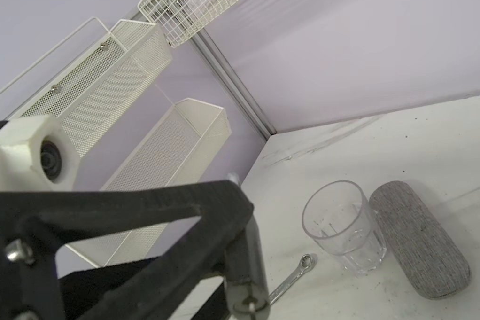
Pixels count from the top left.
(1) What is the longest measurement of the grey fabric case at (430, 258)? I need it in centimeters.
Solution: Around 15 cm, longest side.
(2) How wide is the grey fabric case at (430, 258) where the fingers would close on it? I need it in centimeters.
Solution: Approximately 6 cm.
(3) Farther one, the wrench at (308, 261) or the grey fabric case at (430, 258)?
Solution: The wrench is deeper.
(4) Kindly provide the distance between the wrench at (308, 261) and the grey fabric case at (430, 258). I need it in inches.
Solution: It's about 7 in.
